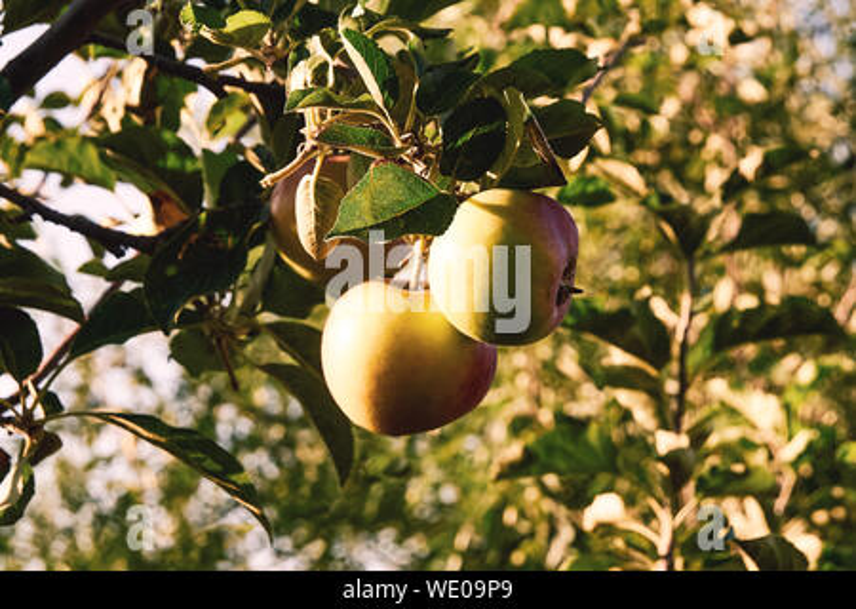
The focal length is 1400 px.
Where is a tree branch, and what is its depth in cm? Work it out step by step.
Location: (196, 73)
Opposite edges: (88, 39), (282, 96)
Size in pixels = √((282 - 88)² + (96 - 39)²) = 202 px
True size ≈ 9.6 cm
Depth = focal length · true size / size in pixels = 1400 · 9.6 / 202 = 66.5 cm
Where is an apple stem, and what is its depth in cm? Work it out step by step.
Location: (417, 263)
Opposite edges: (413, 290), (421, 236)
Size in pixels = √((421 - 413)² + (290 - 236)²) = 55 px
True size ≈ 2.1 cm
Depth = focal length · true size / size in pixels = 1400 · 2.1 / 55 = 53.5 cm
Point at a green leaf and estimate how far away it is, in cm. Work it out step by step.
Location: (193, 455)
Opposite edges: (75, 413), (271, 528)
Size in pixels = √((271 - 75)² + (528 - 413)²) = 227 px
True size ≈ 10.1 cm
Depth = focal length · true size / size in pixels = 1400 · 10.1 / 227 = 62.3 cm
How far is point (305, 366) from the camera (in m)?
0.697
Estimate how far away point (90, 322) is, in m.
0.681
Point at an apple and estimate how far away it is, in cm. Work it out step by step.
Location: (400, 362)
Opposite edges: (326, 324), (480, 400)
Size in pixels = √((480 - 326)² + (400 - 324)²) = 172 px
True size ≈ 6.8 cm
Depth = focal length · true size / size in pixels = 1400 · 6.8 / 172 = 55.3 cm
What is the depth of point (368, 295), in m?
0.562
